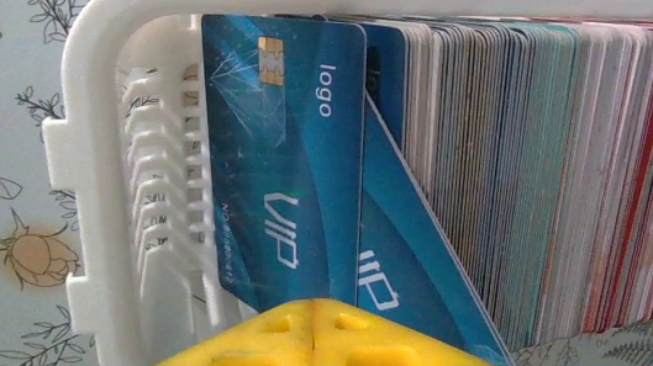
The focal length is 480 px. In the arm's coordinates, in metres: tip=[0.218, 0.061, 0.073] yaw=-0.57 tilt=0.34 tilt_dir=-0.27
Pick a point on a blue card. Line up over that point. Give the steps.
Blue card: at (414, 282)
Where the gripper would land: (275, 253)
Gap right in the picture ≈ 0.024 m
Gap up in the picture ≈ 0.002 m
Picture right, in the arm's axes = (cos(yaw), sin(yaw)) = (cos(-0.57), sin(-0.57)) = (0.842, -0.540)
Picture up, in the arm's axes = (-sin(yaw), cos(yaw)) = (0.540, 0.842)
Move = gap right · picture right + gap up · picture up = 0.024 · (0.842, -0.540) + 0.002 · (0.540, 0.842) = (0.021, -0.011) m
Target = tip + move = (0.218, 0.061) + (0.021, -0.011) = (0.239, 0.050) m
Distance to move = √(0.021² + (-0.011)²) = 0.024 m
Lined up to begin with (within 0.02 m)? 0.024 ≥ 0.02, so no
